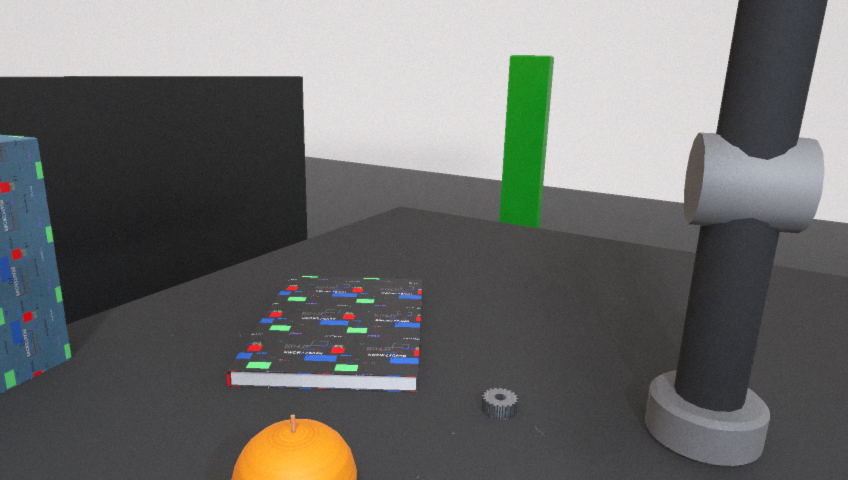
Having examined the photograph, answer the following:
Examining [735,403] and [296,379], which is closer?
[735,403]

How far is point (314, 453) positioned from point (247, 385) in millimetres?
196

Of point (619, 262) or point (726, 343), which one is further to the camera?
point (619, 262)

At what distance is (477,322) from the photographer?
0.627 metres

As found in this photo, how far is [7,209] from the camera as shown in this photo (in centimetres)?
45.7

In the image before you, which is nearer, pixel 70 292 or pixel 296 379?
pixel 296 379

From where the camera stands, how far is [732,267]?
383 millimetres

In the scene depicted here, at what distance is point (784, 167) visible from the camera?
356 mm

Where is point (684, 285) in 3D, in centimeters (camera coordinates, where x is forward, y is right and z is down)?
(75.3, 33.1, 5.8)

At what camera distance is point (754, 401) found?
424 millimetres

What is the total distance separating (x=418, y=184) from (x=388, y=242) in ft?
12.621

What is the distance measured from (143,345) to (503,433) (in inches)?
13.60

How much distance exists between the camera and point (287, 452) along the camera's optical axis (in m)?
0.312

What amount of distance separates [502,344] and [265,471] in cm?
31.5

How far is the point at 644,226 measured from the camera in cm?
363.5

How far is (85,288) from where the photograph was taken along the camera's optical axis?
0.860 m

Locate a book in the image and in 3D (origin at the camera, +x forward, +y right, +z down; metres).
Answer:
(336, 337), at (0.549, -0.081, 0.090)

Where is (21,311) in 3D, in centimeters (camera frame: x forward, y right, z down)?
(47.7, -32.4, 5.8)
